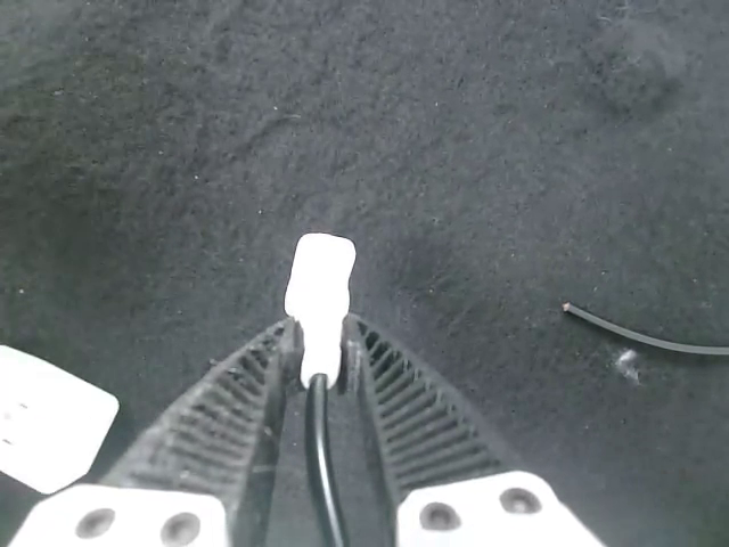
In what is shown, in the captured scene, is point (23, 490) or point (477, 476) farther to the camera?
point (23, 490)

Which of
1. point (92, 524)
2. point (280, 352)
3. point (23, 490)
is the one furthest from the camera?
point (23, 490)

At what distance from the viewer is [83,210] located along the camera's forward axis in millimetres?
182

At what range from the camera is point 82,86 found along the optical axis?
0.605 ft

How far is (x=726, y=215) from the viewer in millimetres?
185

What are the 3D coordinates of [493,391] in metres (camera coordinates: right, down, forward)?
(0.047, 0.043, 0.180)

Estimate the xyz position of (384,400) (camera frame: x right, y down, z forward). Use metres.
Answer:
(0.005, 0.026, 0.101)

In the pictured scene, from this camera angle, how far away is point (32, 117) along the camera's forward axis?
0.184 metres

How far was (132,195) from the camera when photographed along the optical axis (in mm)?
183

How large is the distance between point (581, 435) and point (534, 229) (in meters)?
0.073

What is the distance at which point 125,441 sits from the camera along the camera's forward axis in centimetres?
17.8

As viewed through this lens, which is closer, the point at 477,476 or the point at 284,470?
the point at 477,476

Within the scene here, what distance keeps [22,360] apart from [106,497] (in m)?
0.129

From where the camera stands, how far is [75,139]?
0.183m

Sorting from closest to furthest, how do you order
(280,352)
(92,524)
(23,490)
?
(92,524) → (280,352) → (23,490)

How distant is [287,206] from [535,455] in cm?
12.2

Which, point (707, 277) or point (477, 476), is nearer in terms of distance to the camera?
point (477, 476)

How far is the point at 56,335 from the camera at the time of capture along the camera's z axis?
0.180 metres

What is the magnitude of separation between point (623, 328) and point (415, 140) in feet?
0.322

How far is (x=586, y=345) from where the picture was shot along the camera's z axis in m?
0.182

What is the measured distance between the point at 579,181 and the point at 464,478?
5.36 inches

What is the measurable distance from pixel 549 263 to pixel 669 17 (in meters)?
0.102

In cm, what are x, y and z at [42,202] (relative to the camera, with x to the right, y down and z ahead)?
(-11.0, -2.3, 18.2)
